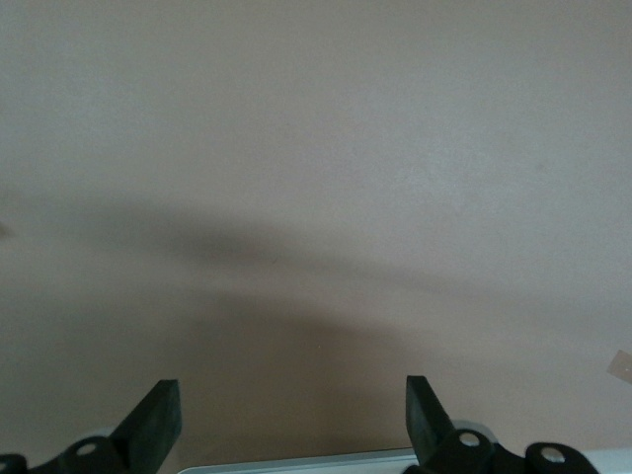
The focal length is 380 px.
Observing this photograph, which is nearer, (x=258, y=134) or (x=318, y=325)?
(x=258, y=134)

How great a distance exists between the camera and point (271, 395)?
34.0cm

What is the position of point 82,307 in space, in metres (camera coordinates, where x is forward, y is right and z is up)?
(0.328, -0.205, -0.057)

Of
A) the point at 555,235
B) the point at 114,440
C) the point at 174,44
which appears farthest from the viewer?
the point at 555,235

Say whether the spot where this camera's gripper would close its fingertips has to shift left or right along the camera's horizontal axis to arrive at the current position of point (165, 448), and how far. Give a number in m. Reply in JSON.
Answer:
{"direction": "left", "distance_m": 0.045}

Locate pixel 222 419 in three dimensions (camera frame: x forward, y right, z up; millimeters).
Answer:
(343, -87, -160)

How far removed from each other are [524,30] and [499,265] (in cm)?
19.1

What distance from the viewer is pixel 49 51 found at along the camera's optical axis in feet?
0.987

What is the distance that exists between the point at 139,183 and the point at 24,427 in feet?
0.806

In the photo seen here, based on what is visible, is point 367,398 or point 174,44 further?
point 367,398

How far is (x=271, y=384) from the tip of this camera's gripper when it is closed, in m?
0.189

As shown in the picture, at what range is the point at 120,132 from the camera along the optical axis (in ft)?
1.016

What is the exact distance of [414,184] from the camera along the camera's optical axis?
1.042 feet

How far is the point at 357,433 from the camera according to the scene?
0.346 metres

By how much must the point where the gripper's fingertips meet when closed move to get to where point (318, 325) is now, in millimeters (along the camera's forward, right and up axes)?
(168, 10, -11)

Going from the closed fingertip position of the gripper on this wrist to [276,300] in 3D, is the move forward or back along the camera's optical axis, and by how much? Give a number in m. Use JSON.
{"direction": "forward", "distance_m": 0.165}

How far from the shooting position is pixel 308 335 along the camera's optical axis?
13.13 inches

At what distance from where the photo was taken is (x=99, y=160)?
312 mm

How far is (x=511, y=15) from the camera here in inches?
11.86

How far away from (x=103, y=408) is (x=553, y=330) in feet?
1.335

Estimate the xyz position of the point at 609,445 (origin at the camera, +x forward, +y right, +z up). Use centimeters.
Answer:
(34.9, 26.6, -18.8)

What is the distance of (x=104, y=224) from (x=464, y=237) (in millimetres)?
304

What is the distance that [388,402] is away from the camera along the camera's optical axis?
0.342 metres

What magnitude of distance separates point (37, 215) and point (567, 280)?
455mm

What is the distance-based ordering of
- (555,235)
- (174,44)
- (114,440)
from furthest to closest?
(555,235) > (174,44) > (114,440)

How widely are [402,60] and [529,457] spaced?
289 mm

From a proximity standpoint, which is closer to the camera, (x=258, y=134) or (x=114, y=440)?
(x=114, y=440)
